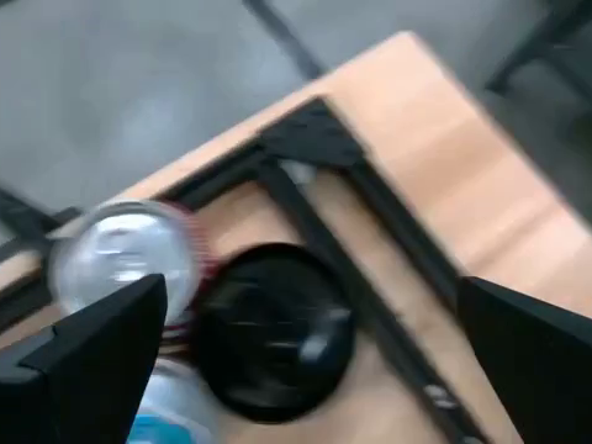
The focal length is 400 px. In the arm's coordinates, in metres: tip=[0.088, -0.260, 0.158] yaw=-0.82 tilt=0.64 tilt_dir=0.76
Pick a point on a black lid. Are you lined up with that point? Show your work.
Black lid: pixel (273, 332)
Going straight down, the gripper lands at: (319, 297)
Error right in the image ≈ -0.015 m
Error up in the image ≈ -0.010 m
Image right, in the arm's axes = (cos(yaw), sin(yaw)) = (cos(-0.82), sin(-0.82)) = (0.682, -0.731)
Image up, in the arm's axes = (-sin(yaw), cos(yaw)) = (0.731, 0.682)
Move = error right * image right + error up * image up = -0.015 * (0.682, -0.731) + (-0.010) * (0.731, 0.682) = (-0.018, 0.004) m
Target = tip + move = (0.088, -0.260) + (-0.018, 0.004) = (0.070, -0.256) m
Length of the move = sqrt((-0.018)^2 + 0.004^2) = 0.018 m
Lined up (within 0.02 m)? 0.018 < 0.02, so yes
